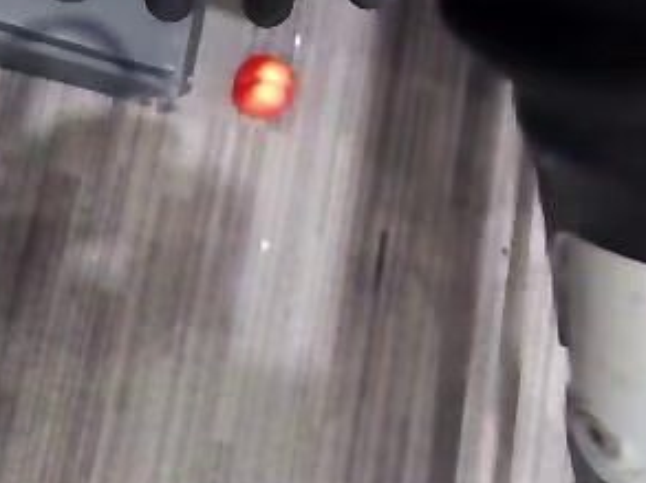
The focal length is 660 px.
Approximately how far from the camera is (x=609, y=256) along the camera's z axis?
100 mm

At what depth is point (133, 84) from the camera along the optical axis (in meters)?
0.536

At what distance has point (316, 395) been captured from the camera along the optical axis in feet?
2.282

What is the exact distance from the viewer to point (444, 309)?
753 millimetres

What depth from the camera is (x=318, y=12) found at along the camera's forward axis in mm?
672

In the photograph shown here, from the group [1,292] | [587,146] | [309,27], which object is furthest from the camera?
[309,27]

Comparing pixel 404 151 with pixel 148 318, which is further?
pixel 404 151

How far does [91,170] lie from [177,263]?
0.118 metres

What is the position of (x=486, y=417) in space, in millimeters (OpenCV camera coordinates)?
(175, 189, 786)

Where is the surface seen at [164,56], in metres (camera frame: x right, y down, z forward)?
(-0.126, -0.148, 0.516)

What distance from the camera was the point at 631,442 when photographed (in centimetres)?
12.9

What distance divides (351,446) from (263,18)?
606 mm

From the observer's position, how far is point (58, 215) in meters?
0.579

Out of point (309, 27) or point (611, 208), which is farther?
point (309, 27)

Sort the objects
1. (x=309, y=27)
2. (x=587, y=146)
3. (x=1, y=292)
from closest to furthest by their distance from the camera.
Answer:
(x=587, y=146)
(x=1, y=292)
(x=309, y=27)

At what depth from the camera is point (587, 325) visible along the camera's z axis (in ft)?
0.375

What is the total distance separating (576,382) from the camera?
12.8cm

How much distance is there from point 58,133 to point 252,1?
18.21 inches

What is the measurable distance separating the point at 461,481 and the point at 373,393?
0.484 ft

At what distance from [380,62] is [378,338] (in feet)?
0.943

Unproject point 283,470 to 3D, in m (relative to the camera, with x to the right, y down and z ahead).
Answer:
(-0.041, 0.223, 0.686)

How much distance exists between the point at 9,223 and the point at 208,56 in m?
0.240

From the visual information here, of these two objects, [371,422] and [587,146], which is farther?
[371,422]
